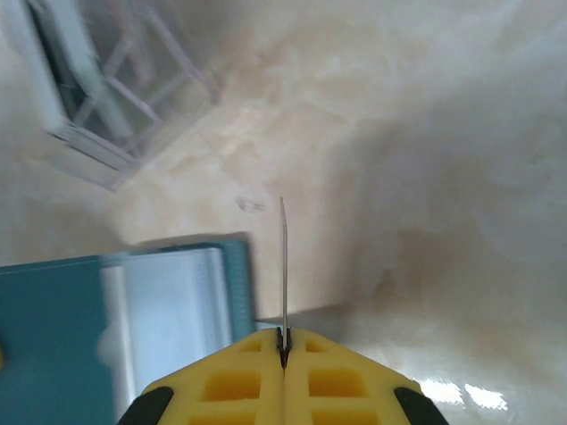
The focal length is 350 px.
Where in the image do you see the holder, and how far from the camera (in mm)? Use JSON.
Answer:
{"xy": [132, 329], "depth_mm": 194}

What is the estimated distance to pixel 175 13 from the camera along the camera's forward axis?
19.8 centimetres

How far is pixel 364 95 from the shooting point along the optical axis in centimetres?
15.1

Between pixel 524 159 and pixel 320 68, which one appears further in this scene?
pixel 320 68

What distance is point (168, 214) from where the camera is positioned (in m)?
0.200

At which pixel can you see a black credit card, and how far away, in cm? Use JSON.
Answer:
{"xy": [283, 267], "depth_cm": 16.6}

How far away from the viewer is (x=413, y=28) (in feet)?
0.466

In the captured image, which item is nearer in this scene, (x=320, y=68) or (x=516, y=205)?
(x=516, y=205)

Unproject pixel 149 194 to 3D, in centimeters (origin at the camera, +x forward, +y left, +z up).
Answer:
(20.6, 7.9, 1.1)

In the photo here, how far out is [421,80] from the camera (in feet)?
0.461

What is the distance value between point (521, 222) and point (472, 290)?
0.030 metres

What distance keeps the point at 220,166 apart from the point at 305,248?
0.207 feet

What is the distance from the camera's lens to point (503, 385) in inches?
4.99

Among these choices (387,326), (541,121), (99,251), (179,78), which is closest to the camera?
(541,121)

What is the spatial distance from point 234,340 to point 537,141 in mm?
151

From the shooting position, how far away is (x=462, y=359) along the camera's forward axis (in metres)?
0.133

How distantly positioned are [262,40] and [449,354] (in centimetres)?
16.3

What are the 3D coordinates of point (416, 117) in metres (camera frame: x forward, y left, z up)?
(0.141, -0.054, 0.038)

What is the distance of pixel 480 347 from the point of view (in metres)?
0.130
